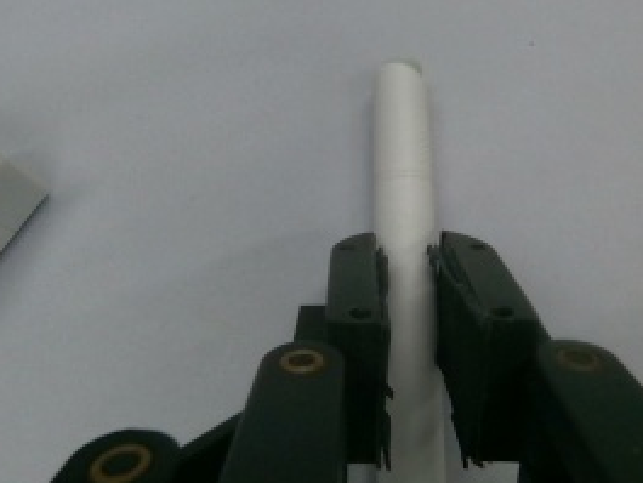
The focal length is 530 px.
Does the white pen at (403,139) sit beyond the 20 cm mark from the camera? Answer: Nope.
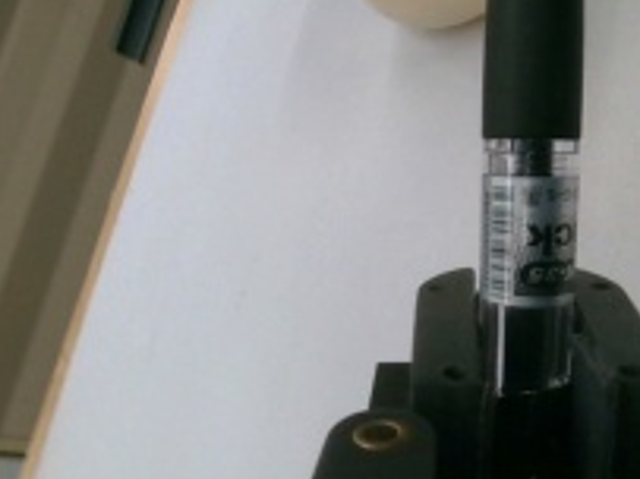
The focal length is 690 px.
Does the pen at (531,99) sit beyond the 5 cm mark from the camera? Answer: Yep.
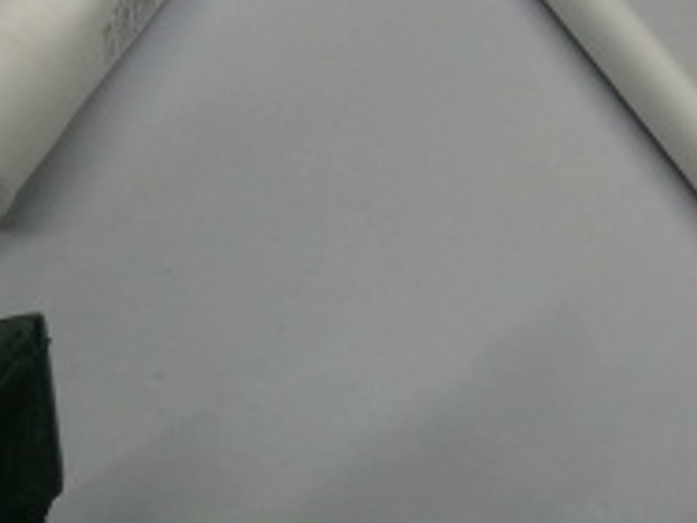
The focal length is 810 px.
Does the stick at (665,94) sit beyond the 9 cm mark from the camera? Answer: Yep.
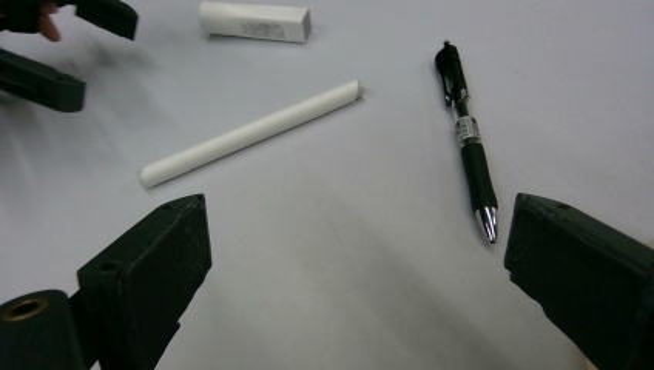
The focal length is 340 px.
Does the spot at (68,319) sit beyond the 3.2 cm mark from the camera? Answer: Yep.
